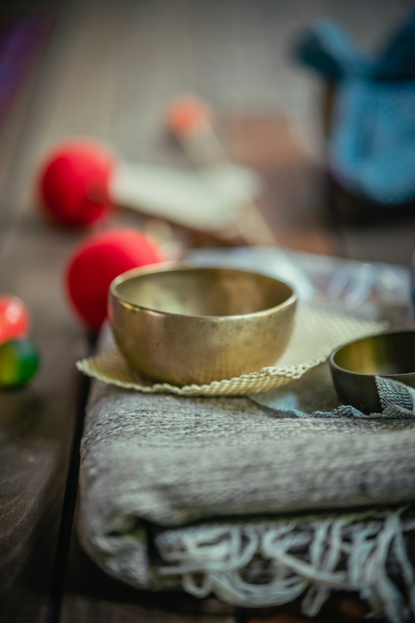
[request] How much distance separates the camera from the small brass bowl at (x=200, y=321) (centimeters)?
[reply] 59.1 centimeters.
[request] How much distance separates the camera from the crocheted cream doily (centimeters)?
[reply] 60.3 centimeters.
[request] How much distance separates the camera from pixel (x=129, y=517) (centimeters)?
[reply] 50.6 centimeters.
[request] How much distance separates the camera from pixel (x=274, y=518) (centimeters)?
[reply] 51.5 centimeters.
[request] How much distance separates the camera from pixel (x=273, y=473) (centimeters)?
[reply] 51.1 centimeters.
